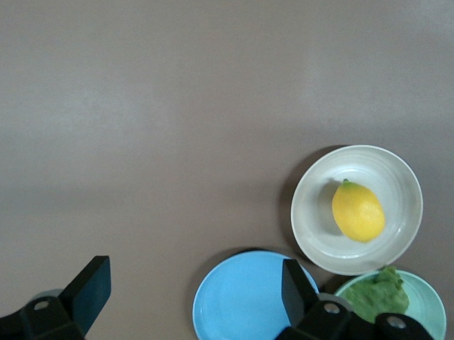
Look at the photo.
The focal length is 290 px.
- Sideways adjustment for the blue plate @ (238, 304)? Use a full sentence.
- The lateral offset of the blue plate @ (238, 304) from the gripper fingertips is 4.7 cm to the right.
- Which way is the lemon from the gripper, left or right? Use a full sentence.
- To line up with the lemon, the gripper must shift right.
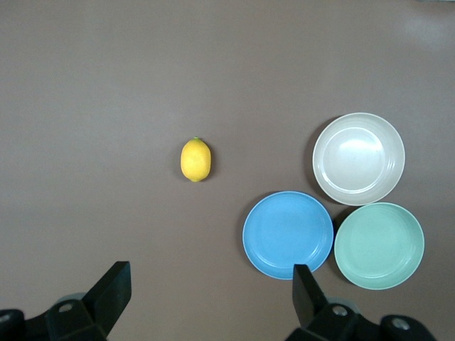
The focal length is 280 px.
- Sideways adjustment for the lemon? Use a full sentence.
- The lateral offset of the lemon from the gripper fingertips is 5.7 cm to the left.
